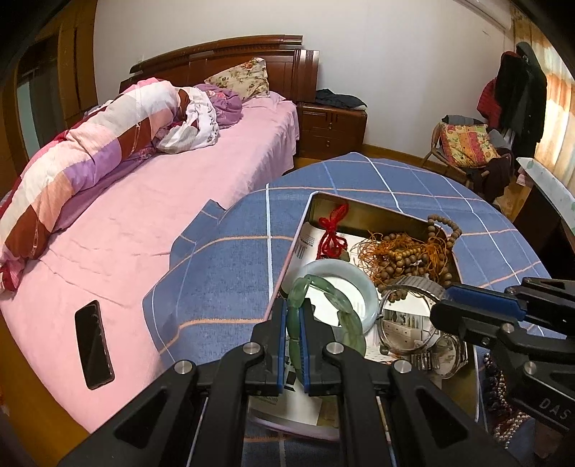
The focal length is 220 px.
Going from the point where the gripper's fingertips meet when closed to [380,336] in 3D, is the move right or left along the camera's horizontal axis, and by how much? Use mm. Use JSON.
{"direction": "right", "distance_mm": 72}

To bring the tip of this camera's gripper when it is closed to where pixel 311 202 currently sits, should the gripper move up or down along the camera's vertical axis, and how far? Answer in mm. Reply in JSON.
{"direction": "up", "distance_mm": 78}

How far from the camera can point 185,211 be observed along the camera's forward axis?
18.82 inches

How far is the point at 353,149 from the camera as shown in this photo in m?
1.562

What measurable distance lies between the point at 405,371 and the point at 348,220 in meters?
0.179

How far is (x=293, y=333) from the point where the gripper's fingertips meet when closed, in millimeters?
24

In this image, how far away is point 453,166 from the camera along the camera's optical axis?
1002 millimetres

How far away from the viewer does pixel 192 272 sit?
199mm

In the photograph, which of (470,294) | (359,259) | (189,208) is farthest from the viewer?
(189,208)

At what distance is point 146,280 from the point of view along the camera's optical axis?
34.0cm

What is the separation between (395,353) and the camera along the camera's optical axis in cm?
14.5

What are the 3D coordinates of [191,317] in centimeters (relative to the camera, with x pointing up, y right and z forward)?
(-5.5, -7.9, 16.0)

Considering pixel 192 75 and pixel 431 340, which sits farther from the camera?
pixel 192 75

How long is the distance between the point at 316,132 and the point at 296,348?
66.68 inches

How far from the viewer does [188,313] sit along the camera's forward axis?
0.164 metres

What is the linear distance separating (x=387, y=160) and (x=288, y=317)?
15.32 inches

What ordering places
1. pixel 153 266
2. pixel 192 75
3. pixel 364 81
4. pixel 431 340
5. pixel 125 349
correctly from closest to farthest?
1. pixel 431 340
2. pixel 125 349
3. pixel 153 266
4. pixel 192 75
5. pixel 364 81

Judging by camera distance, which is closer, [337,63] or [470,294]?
[470,294]

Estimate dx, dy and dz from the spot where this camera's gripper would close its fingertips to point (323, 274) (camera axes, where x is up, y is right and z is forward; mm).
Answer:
(12, 29, 57)

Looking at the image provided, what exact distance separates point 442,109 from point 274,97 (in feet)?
5.234

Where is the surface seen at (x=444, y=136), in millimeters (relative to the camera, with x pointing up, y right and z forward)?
(754, 1040, 1086)

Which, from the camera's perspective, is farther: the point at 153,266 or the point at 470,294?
the point at 153,266

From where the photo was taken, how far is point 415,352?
0.143 m

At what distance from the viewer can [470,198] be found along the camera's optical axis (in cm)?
32.3

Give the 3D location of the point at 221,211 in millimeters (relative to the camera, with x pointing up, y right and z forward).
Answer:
(83, -154, 477)

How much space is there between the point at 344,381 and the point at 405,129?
228.5cm

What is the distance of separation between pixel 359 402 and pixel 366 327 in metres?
0.112
